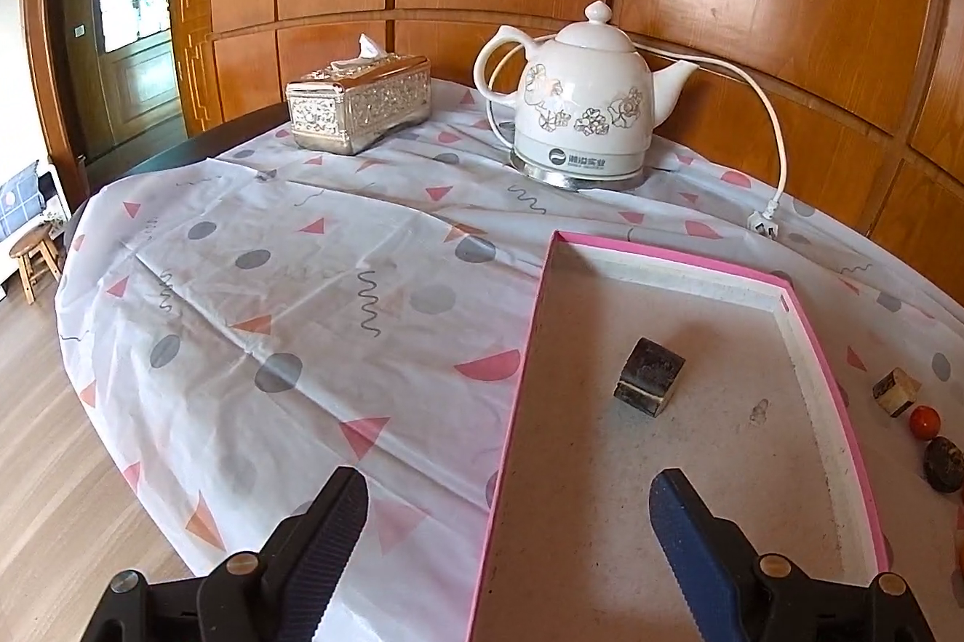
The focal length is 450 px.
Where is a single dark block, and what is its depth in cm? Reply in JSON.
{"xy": [650, 374], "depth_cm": 20.6}
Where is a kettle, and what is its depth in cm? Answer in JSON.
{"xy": [584, 100], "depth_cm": 36.5}
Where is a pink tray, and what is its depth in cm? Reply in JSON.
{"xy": [854, 467], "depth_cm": 17.9}
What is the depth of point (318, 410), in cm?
21.6
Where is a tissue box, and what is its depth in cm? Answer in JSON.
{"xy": [359, 104], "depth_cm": 44.1}
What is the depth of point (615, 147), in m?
0.396
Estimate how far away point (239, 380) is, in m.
0.225
